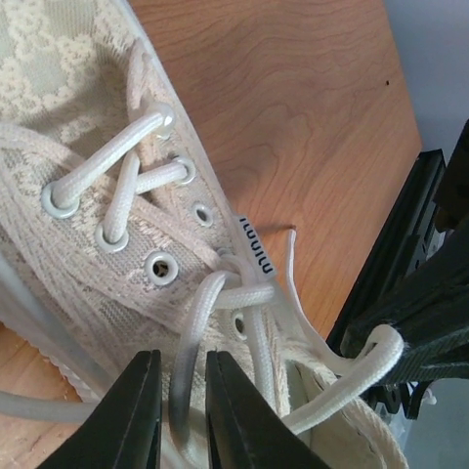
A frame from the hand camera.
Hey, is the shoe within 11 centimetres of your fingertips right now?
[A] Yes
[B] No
[A]
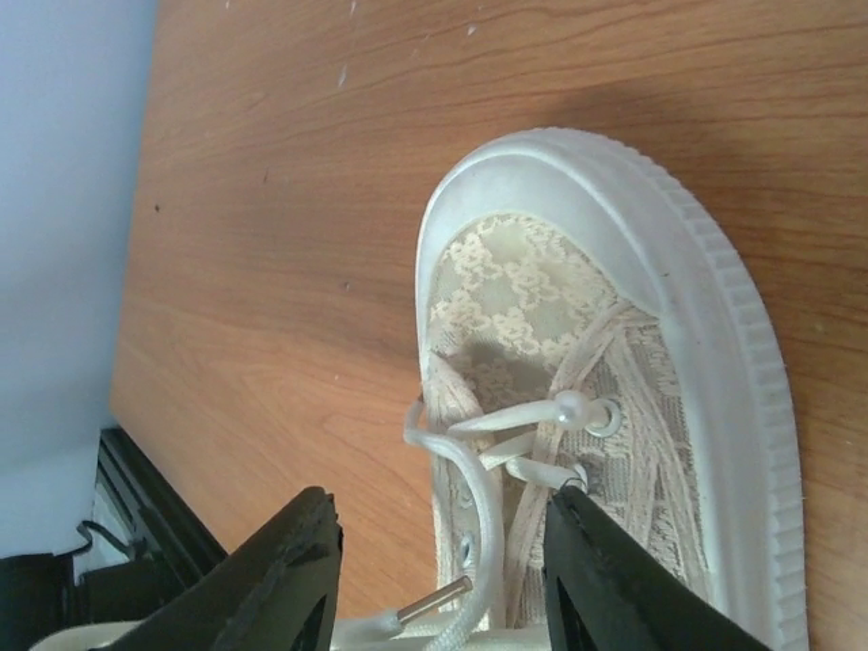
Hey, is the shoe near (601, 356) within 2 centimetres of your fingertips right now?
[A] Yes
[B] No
[B]
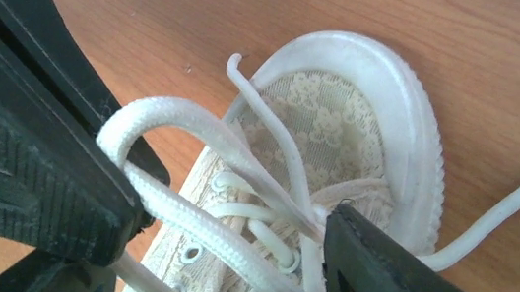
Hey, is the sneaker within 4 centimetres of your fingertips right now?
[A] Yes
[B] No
[B]
